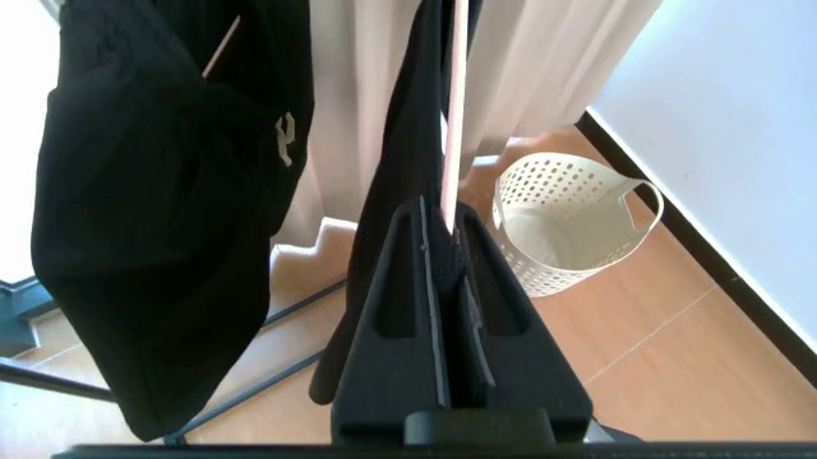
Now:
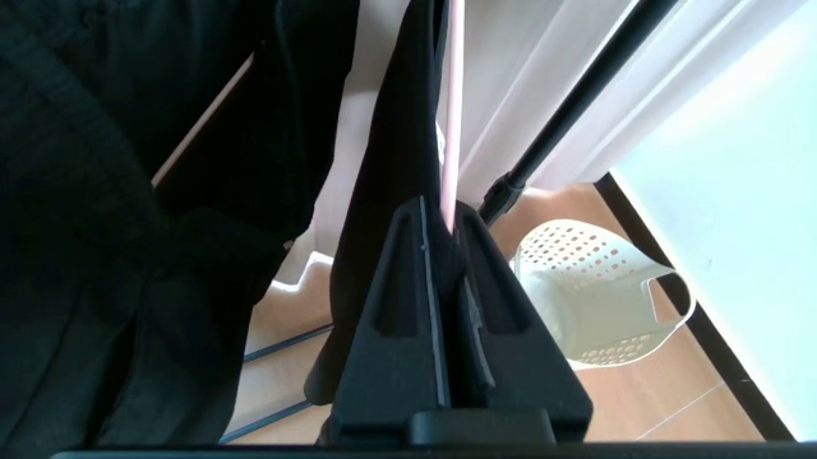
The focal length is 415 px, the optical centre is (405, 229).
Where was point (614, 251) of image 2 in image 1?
[591, 175]
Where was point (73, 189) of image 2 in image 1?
[163, 69]
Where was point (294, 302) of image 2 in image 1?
[313, 263]
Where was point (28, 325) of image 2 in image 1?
[152, 140]
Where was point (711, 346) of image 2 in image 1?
[701, 253]
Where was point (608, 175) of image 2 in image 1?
[585, 113]
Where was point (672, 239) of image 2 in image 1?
[651, 161]
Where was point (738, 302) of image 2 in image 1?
[717, 207]
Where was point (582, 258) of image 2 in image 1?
[565, 188]
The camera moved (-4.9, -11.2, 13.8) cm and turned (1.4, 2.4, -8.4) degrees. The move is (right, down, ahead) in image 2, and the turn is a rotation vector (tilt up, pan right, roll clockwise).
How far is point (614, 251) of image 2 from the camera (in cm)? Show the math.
In image 1: (591, 175)
Lens distortion: small
Without the rotation = (591, 175) rotated by (-1.4, -2.4, 8.4) degrees = (575, 212)
Parallax in x = 575 − 614 = -39 px
Pixels from centre = 575 − 405 = 170 px
Depth = (focal length × move right − pixels from centre × move ahead) / parallax = (415 × (-4.9) − 170 × 13.8) / (-39) = (-2033.5 − 2346) / (-39) = -4379.5 / (-39) = 112.3 cm
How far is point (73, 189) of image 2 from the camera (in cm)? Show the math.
In image 1: (163, 69)
Lens distortion: small
Without the rotation = (163, 69) rotated by (-1.4, -2.4, 8.4) degrees = (168, 42)
Parallax in y = 42 − 189 = -147 px
Pixels from centre = 42 − 229 = -187 px
Depth = (focal length × move down − pixels from centre × move ahead) / parallax = (415 × (-11.2) − (-187) × 13.8) / (-147) = (-4648 − (-2580.6)) / (-147) = -2067.4 / (-147) = 14.1 cm
